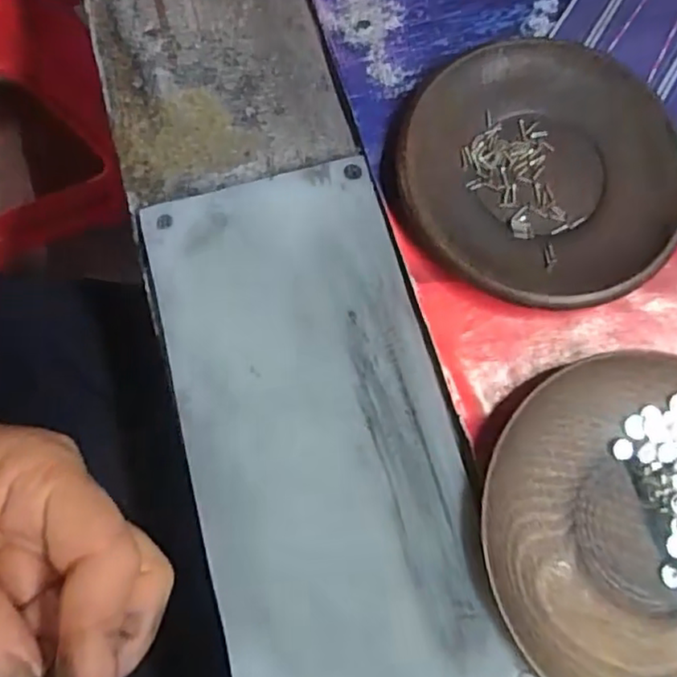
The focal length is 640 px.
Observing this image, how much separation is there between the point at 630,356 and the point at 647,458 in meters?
0.04

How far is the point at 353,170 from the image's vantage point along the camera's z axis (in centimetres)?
25.3

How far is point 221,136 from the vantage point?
26.5 centimetres

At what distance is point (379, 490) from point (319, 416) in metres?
0.03

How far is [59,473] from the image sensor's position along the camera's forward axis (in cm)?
20.5

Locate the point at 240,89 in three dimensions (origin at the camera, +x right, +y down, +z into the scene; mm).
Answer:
(-44, -112, 268)

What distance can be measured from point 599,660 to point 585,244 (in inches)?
5.45

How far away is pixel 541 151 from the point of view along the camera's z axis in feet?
0.83

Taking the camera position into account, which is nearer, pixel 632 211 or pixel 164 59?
pixel 632 211

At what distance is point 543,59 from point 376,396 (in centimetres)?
15.6

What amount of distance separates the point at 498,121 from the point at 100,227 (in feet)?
2.12

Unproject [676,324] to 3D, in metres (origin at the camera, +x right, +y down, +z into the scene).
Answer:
(0.129, -0.007, 0.244)

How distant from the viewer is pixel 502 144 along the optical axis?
25.3 centimetres

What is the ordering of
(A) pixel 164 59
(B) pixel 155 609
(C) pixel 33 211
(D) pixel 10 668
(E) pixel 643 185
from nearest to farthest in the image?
(D) pixel 10 668, (B) pixel 155 609, (E) pixel 643 185, (A) pixel 164 59, (C) pixel 33 211

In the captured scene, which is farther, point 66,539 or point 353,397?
point 353,397

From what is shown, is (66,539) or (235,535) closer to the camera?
(66,539)

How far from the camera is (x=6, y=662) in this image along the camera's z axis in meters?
0.19

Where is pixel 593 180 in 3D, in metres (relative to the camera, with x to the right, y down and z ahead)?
(0.104, -0.065, 0.250)

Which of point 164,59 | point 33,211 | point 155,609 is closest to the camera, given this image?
point 155,609

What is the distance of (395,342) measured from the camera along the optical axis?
9.62 inches

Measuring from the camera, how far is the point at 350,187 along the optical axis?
0.25 meters

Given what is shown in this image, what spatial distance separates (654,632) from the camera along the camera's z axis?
0.757 feet

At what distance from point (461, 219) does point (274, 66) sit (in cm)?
11.0
